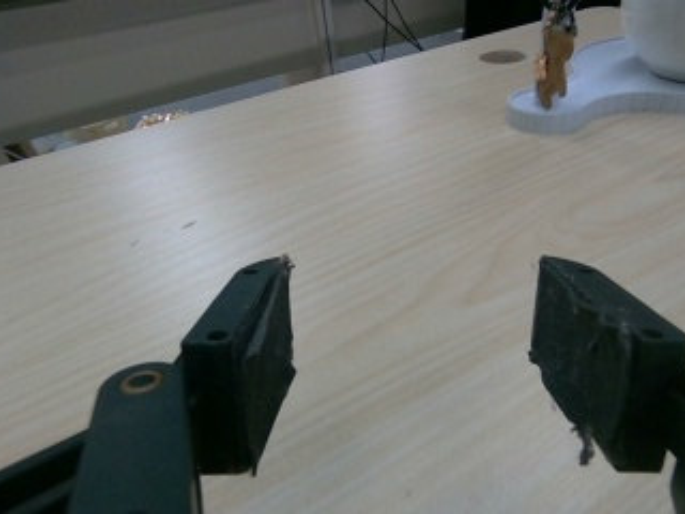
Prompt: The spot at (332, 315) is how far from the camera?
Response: It's roughly 211 mm from the lens.

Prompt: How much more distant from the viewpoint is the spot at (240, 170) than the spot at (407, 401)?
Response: Roughly 169 mm.

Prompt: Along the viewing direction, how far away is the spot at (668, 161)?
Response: About 277 mm.

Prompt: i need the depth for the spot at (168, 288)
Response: Depth: 243 mm.

